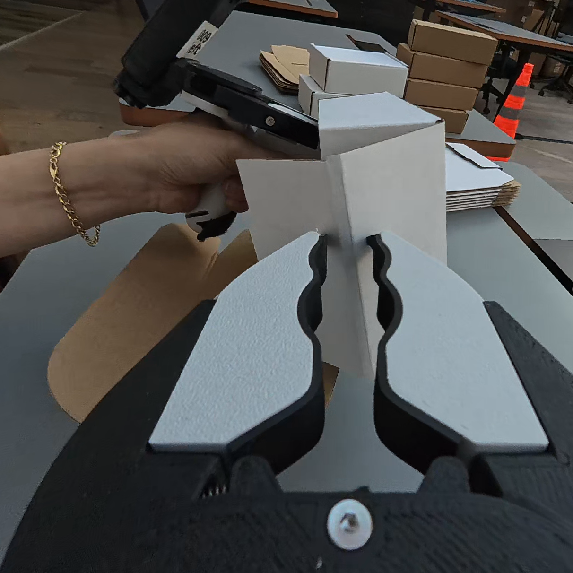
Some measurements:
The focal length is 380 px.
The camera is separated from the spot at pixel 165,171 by 26 centimetres.
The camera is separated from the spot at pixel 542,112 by 371 centimetres.
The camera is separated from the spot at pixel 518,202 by 57 centimetres.
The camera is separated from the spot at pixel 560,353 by 34 centimetres.
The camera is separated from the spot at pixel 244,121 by 25 centimetres.
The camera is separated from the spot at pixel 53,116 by 250 centimetres.
